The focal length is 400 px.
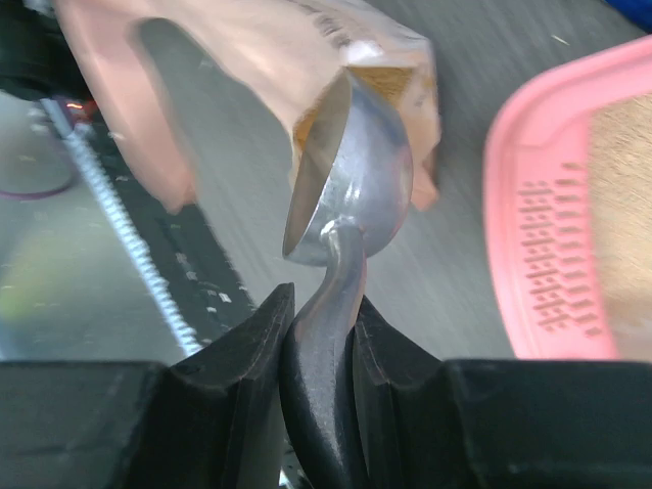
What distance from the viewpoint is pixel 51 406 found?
32 mm

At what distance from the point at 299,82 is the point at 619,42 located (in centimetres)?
31.7

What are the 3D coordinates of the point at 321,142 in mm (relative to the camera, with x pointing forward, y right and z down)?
(163, -2, -42)

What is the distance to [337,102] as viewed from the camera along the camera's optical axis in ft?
0.531

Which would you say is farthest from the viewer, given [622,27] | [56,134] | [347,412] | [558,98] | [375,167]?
[56,134]

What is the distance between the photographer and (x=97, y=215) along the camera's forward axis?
1.786 feet

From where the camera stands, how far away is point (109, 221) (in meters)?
0.540

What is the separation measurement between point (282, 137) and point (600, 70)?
29.8cm

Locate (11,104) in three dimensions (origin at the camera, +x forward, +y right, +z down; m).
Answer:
(0.554, -0.438, -0.195)

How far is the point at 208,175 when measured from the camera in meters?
0.486

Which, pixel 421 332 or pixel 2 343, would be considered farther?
pixel 2 343

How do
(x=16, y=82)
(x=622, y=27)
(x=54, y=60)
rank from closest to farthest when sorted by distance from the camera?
1. (x=622, y=27)
2. (x=16, y=82)
3. (x=54, y=60)

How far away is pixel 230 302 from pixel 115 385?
0.490 meters

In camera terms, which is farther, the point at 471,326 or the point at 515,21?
the point at 471,326

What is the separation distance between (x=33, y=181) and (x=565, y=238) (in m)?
0.664

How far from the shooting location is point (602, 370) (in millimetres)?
34

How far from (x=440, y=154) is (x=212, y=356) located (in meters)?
0.371

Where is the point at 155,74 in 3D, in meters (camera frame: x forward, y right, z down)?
(0.485, -0.208, -0.208)

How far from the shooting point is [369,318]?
0.108 meters

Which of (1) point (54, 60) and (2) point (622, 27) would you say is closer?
(2) point (622, 27)

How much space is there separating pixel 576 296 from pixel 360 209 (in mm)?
251

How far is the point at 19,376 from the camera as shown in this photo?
33mm

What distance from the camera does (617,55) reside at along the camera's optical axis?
0.869 feet
